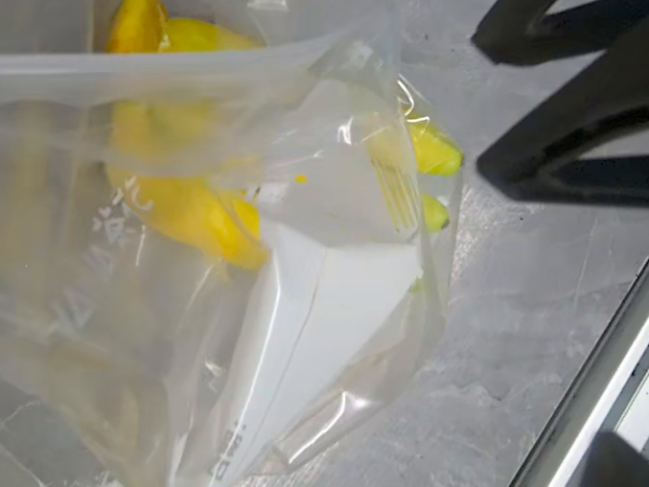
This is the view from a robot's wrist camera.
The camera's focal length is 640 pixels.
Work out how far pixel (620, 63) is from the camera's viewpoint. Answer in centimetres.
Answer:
12.0 cm.
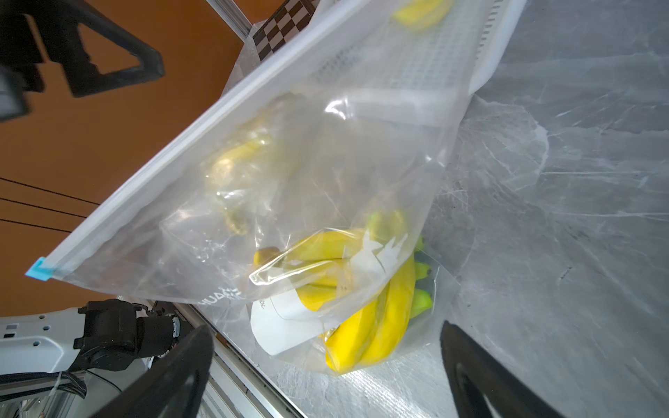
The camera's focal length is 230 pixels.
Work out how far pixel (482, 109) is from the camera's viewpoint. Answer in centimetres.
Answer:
29.0 cm.
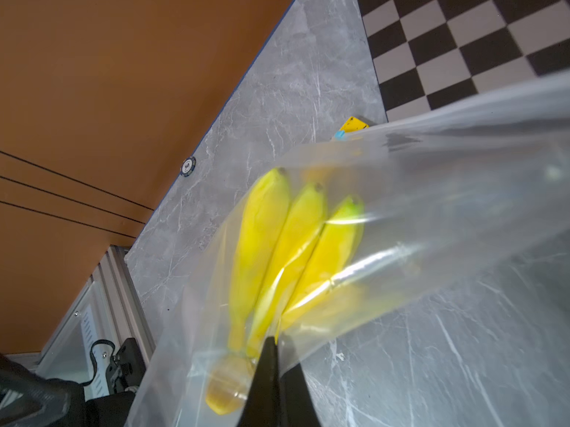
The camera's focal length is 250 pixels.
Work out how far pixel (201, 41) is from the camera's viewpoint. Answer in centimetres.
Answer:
44.1 cm.
